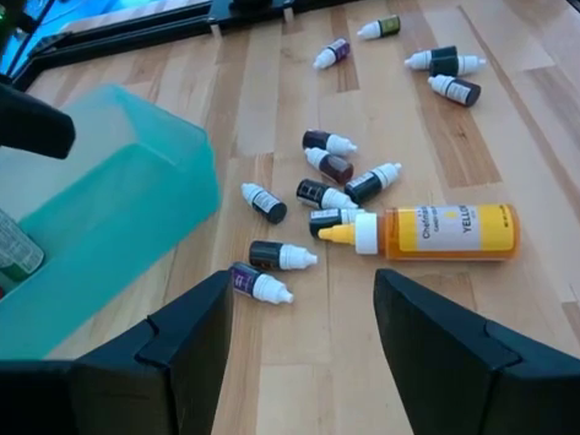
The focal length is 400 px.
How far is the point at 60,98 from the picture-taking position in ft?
1.78

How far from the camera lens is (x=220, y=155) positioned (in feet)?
1.27

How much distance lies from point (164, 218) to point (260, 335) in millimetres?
115

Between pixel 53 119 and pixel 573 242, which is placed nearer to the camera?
pixel 53 119

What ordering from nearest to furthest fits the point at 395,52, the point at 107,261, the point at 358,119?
the point at 107,261 → the point at 358,119 → the point at 395,52

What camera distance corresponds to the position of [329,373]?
233mm

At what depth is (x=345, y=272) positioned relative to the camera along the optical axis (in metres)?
0.28

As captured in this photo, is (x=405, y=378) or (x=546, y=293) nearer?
(x=405, y=378)

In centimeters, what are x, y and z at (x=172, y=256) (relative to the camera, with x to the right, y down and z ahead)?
(-9.5, 3.2, 31.5)

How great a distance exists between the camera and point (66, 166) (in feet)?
1.30

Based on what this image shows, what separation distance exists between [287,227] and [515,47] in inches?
11.98

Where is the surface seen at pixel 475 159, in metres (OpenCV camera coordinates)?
(0.146, -0.045, 0.320)

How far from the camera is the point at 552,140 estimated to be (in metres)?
0.32

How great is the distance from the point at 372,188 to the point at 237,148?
0.15 metres

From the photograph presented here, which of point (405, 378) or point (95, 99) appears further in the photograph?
point (95, 99)

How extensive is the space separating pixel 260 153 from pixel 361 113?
105 millimetres

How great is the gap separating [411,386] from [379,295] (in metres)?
0.02

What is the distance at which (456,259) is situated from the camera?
0.840 feet

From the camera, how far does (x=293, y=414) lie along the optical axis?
0.22 m

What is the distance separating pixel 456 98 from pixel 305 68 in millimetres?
178

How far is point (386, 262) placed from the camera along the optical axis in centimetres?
27.5

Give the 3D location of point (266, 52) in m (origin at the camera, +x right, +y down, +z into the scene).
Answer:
(-0.030, -0.211, 0.506)

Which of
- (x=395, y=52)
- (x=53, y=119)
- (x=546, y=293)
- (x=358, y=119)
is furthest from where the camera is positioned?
(x=395, y=52)
